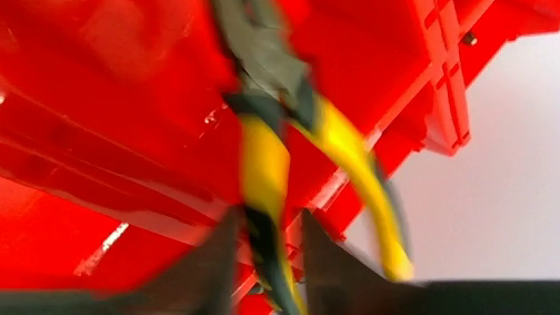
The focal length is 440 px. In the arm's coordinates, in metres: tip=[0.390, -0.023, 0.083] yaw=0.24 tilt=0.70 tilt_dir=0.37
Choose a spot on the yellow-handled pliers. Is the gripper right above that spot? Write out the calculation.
Yellow-handled pliers: at (276, 94)
Where the gripper would land: (139, 92)
Gap right in the picture ≈ 0.001 m
Gap up in the picture ≈ 0.053 m
Picture right, in the arm's axes = (cos(yaw), sin(yaw)) = (cos(0.24), sin(0.24)) = (0.971, 0.238)
Picture up, in the arm's axes = (-sin(yaw), cos(yaw)) = (-0.238, 0.971)
Move = gap right × picture right + gap up × picture up = 0.001 × (0.971, 0.238) + 0.053 × (-0.238, 0.971) = (-0.012, 0.052) m
New position = tip + move = (0.390, -0.023) + (-0.012, 0.052) = (0.378, 0.029) m
Distance to move = √((-0.012)² + 0.052²) = 0.053 m
Lined up (within 0.02 m)? 0.053 ≥ 0.02, so no
